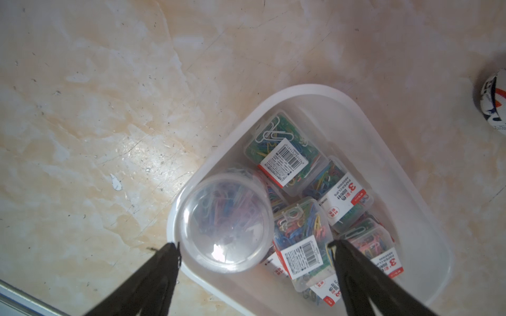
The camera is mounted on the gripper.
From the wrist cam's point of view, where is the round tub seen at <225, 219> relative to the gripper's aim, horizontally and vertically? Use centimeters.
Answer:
In the plane perpendicular to the gripper's axis, the tool must move to align with the round tub seen at <225, 219> by 1.9cm left and 0.4cm up.
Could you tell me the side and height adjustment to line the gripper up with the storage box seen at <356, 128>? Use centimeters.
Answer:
Pointing the fingers straight at the storage box seen at <356, 128> calls for a shift of 7.5cm right and 4.5cm up.
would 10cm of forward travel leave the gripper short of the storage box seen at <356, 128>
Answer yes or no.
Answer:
no
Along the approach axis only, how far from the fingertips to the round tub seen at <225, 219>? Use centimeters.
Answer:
Projected onto the approach axis, the distance from the fingertips to the round tub seen at <225, 219> comes to 2.0cm.
